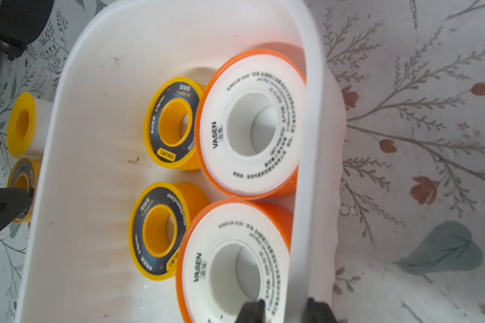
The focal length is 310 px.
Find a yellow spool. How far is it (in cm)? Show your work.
Pixel: (170, 144)
Edges: (171, 167), (175, 78)
Size in the image = sqrt((175 - 171)**2 + (167 - 78)**2) = 89 px
Physical size ~ 4.9 cm
Depth = focal length * physical size / size in the image = 310 * 4.9 / 89 = 17.1 cm
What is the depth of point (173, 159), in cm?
18.0
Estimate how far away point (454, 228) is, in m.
0.130
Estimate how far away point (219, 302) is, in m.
0.146
